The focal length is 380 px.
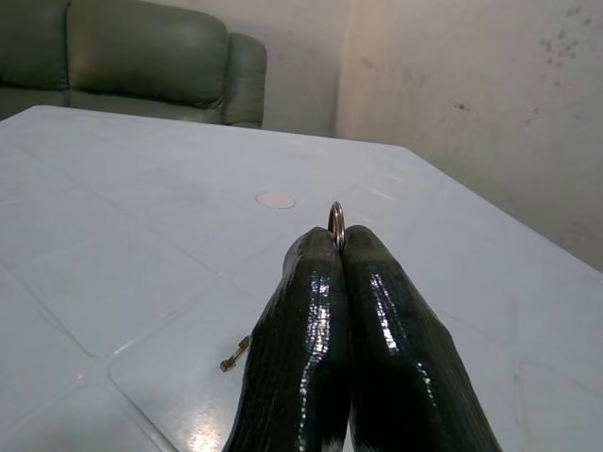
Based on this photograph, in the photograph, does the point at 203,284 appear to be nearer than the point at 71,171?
Yes

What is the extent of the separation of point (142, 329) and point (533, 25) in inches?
35.00

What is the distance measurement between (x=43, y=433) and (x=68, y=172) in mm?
347

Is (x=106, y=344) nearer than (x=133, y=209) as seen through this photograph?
Yes

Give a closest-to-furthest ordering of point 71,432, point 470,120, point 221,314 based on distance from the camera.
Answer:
point 71,432
point 221,314
point 470,120

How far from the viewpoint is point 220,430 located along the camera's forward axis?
0.630ft

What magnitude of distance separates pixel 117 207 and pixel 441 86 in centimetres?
87.5

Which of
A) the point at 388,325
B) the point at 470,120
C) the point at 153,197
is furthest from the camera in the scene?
the point at 470,120

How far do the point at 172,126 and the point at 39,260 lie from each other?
605 mm

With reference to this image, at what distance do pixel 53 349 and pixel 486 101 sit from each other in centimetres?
89.7

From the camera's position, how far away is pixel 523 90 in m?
0.773

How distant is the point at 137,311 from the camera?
0.844 feet

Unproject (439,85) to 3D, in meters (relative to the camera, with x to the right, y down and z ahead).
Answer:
(0.362, -0.356, 0.992)

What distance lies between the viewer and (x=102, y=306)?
0.255 metres

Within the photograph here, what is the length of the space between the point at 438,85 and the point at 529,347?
33.36 inches

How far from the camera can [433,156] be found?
993 millimetres

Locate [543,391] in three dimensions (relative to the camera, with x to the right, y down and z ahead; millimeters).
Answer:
(163, 113, 257)

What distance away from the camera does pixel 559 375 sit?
0.903ft

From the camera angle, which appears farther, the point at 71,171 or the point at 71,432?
the point at 71,171

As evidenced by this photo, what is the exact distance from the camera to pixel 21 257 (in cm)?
28.8

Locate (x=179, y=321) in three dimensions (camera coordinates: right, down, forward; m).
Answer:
(-0.080, 0.066, 0.256)

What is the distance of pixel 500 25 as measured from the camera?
82.2 centimetres

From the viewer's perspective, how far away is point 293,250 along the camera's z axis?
8.9cm
